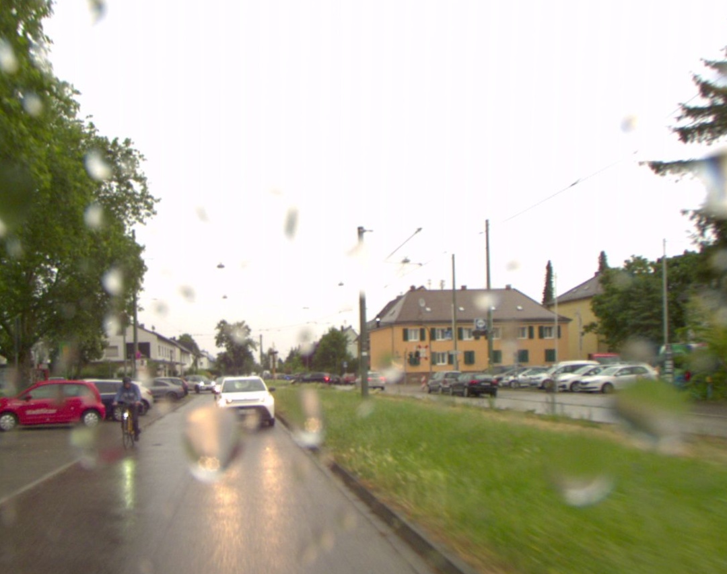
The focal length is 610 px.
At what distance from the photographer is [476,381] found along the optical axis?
3681cm

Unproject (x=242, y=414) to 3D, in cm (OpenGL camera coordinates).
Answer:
(-349, -358, -1677)

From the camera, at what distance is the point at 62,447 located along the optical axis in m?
12.8

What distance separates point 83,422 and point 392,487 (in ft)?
41.9

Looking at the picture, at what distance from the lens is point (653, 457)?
32.7ft

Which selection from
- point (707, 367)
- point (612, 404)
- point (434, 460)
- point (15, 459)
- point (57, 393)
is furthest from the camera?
point (612, 404)

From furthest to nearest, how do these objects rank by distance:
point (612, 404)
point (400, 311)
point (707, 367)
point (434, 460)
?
point (400, 311)
point (612, 404)
point (707, 367)
point (434, 460)

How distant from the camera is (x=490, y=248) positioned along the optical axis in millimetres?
46195

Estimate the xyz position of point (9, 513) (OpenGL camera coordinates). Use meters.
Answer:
(-4.49, -2.83, -6.73)

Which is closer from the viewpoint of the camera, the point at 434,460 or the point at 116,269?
the point at 434,460

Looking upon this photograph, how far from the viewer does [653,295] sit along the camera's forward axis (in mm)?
55140

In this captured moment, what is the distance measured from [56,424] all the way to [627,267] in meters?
57.1

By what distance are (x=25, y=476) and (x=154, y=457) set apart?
4.21m

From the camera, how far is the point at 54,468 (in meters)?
9.99

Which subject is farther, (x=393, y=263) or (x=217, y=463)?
(x=393, y=263)

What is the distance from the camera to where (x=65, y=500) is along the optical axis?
757 centimetres

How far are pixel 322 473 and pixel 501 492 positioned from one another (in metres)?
3.89

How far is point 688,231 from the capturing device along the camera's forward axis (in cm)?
2865

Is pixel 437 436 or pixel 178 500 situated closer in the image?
pixel 178 500

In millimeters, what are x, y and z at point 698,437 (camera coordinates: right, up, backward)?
(6179, -2984, -13168)

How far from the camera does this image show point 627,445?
12.8m

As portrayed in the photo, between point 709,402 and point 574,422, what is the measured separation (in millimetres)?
11931

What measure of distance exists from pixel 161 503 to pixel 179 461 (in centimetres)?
383
